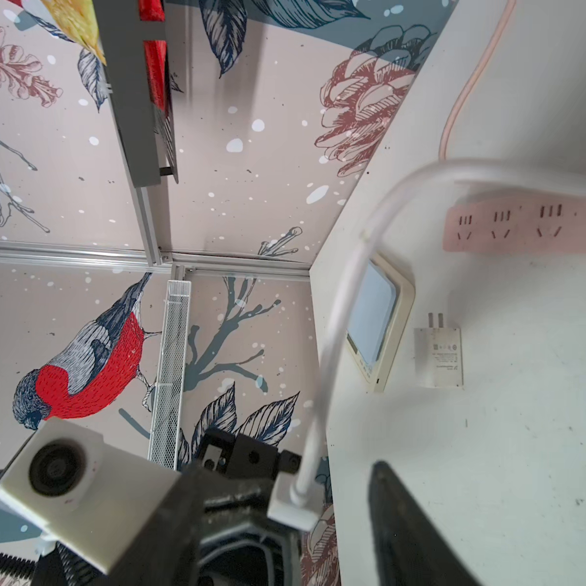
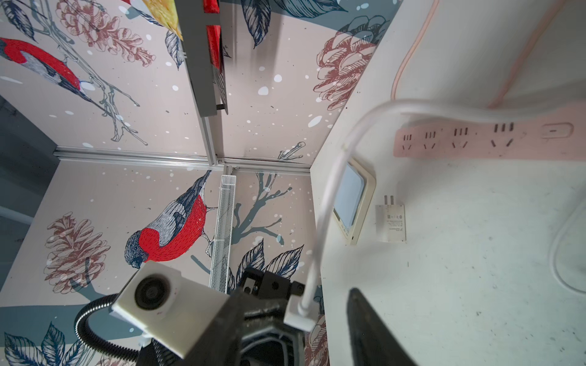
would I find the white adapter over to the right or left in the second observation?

Right.

